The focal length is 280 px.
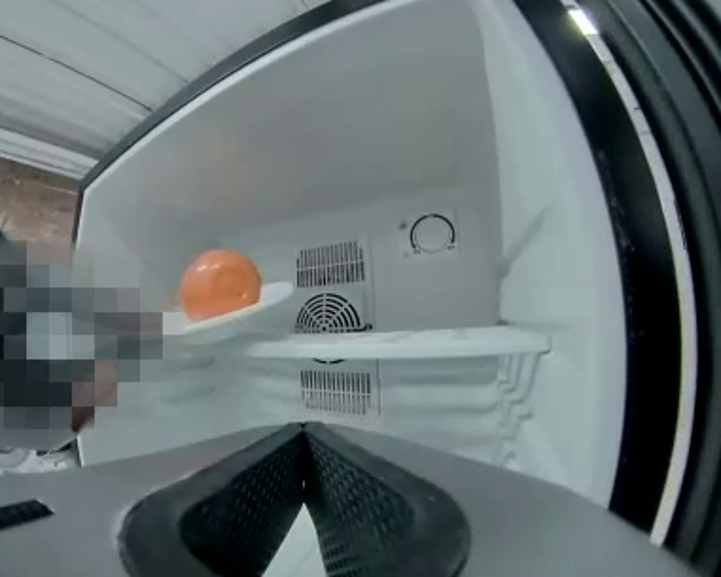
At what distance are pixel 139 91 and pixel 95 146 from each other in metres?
1.014

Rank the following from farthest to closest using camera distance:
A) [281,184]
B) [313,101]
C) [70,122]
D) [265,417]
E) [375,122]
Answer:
[70,122], [265,417], [281,184], [375,122], [313,101]

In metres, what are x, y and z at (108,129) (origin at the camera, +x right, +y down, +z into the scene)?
(-2.218, -1.481, 1.768)

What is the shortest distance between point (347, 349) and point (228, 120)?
165mm

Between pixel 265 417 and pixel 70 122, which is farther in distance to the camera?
pixel 70 122

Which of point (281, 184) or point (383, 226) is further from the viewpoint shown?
point (383, 226)

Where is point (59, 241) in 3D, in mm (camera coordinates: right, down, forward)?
(-2640, -429, 1677)

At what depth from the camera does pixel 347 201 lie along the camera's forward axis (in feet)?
1.001

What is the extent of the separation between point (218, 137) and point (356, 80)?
0.105 metres

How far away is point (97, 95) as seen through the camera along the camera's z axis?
1.379 meters

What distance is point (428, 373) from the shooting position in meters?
0.286

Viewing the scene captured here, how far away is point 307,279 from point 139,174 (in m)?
0.214

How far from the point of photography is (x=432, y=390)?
0.928 feet

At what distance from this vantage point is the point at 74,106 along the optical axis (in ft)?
4.481

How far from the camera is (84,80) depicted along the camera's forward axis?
46.82 inches

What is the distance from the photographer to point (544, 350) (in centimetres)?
11.3

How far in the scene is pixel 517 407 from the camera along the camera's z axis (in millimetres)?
163
